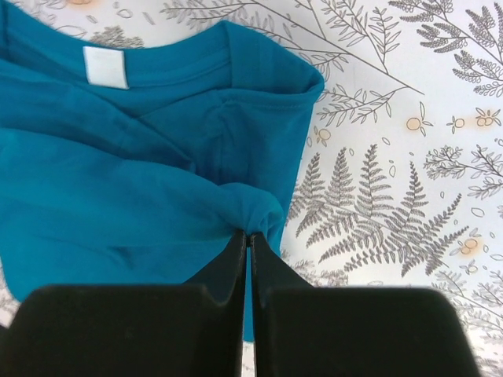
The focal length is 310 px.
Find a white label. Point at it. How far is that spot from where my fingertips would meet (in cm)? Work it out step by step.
Where the fingertips would meet: at (248, 231), depth ≈ 14.9 cm
White label: at (105, 70), depth ≈ 19.6 cm
Forward = object depth - fingertip depth = 19.6 - 14.9 = 4.7 cm
Right of the fingertips ≈ -9.2 cm
Down from the fingertips ≈ -9.7 cm
Total distance = sqrt(forward^2 + right^2 + down^2) = sqrt(4.7^2 + (-9.2)^2 + (-9.7)^2) = 14.2 cm
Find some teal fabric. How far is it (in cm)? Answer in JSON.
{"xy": [128, 186], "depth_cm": 18.8}
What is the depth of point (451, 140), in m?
0.197
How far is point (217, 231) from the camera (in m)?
0.181
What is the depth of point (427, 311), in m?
0.033
